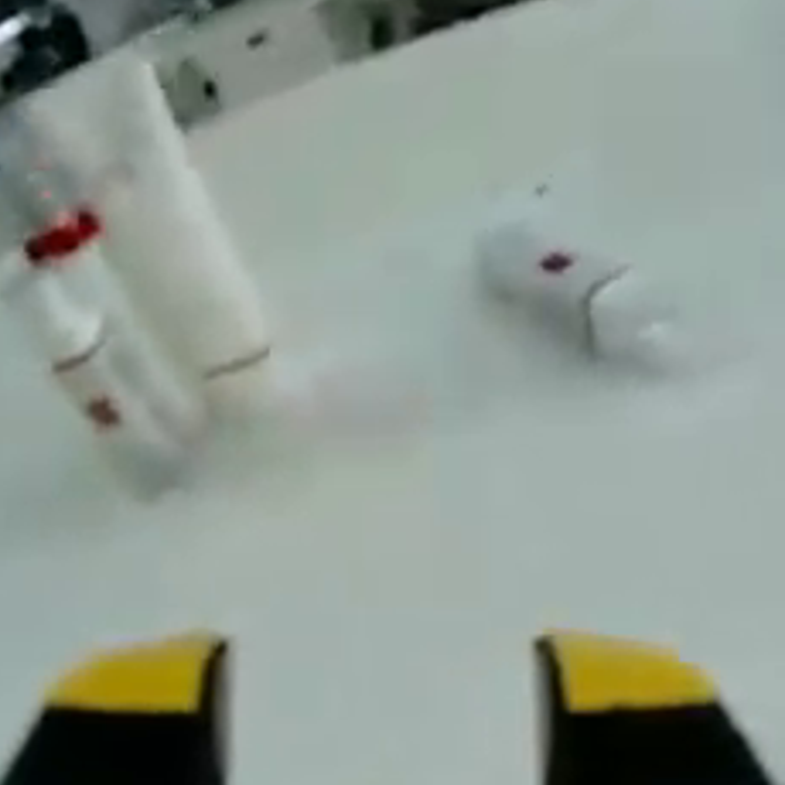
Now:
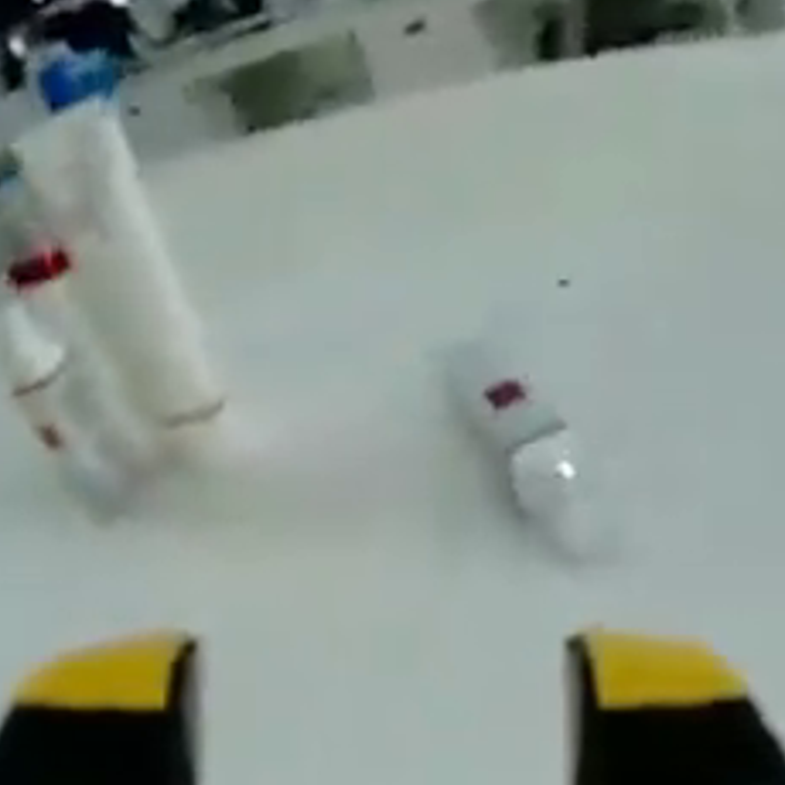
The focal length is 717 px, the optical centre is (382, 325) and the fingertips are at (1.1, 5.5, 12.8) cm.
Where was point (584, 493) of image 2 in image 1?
[667, 316]
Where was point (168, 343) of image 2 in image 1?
[214, 283]
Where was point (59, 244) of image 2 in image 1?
[84, 207]
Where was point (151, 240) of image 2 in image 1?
[188, 179]
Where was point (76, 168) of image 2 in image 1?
[107, 118]
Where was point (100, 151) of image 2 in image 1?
[133, 94]
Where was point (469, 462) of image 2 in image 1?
[533, 334]
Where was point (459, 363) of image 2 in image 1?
[497, 253]
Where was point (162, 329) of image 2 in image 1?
[206, 269]
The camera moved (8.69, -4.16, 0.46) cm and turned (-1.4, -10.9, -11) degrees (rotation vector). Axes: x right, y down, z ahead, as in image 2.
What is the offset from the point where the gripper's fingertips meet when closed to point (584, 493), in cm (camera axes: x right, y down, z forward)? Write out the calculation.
Match in image 1: (667, 316)
Lens distortion: noticeable, but triangulation still works here
Corrected for the turn = (667, 316) rotated by (1.4, 10.9, 11) degrees = (837, 371)
Disparity in x = 837 - 584 = 253 px
Pixels from centre = 837 - 382 = 455 px
Depth = (focal length * move right - pixels from centre * move ahead) / disparity = (717 * 8.69 - 455 * 0.46) / 253 = (6230.73 - 209.3) / 253 = 6021.43 / 253 = 23.8 cm
Right of the camera ~ 7.1 cm
Down from the camera ~ 5.8 cm
From the fingertips = (right, down, depth) - fingertips = (7.1, 5.8, 23.8) - (1.1, 5.5, 12.8) = (6.0, 0.3, 11.0) cm
Between the fingers? no
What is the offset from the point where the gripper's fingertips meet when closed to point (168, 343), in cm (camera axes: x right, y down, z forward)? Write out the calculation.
Match in image 1: (214, 283)
Lens distortion: small
Corrected for the turn = (214, 283) rotated by (1.4, 10.9, 11) degrees = (365, 249)
Disparity in x = 365 - 168 = 197 px
Pixels from centre = 365 - 382 = -17 px
Depth = (focal length * move right - pixels from centre * move ahead) / disparity = (717 * 8.69 - (-17) * 0.46) / 197 = (6230.73 - (-7.82)) / 197 = 6238.55 / 197 = 31.7 cm
Right of the camera ~ -9.7 cm
Down from the camera ~ 0.8 cm
From the fingertips = (right, down, depth) - fingertips = (-9.7, 0.8, 31.7) - (1.1, 5.5, 12.8) = (-10.8, -4.7, 18.9) cm
Between the fingers? no
